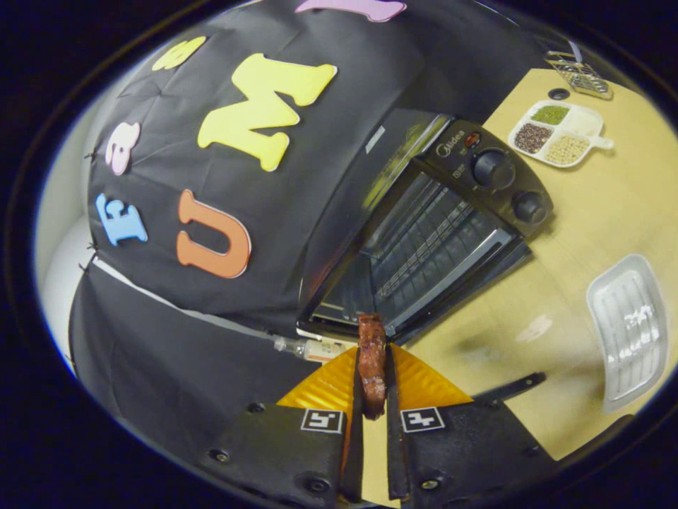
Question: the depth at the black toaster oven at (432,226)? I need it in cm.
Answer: 34.7 cm

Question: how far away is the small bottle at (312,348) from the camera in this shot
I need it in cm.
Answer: 51.8 cm

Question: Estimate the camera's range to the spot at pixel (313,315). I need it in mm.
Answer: 304 mm

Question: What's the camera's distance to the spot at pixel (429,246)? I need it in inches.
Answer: 13.3 in

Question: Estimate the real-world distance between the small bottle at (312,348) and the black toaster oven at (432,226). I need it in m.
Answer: 0.426 m

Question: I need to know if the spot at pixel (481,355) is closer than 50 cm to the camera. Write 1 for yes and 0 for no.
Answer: 1

